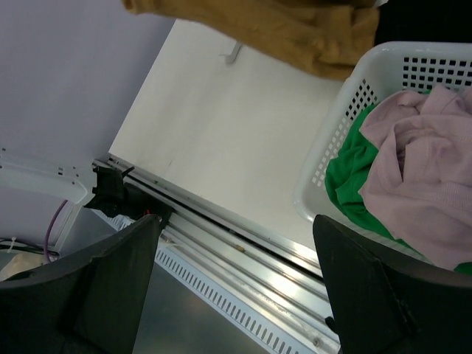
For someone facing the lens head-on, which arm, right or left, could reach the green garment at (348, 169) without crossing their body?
Left

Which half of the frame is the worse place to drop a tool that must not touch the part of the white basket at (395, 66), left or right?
Right

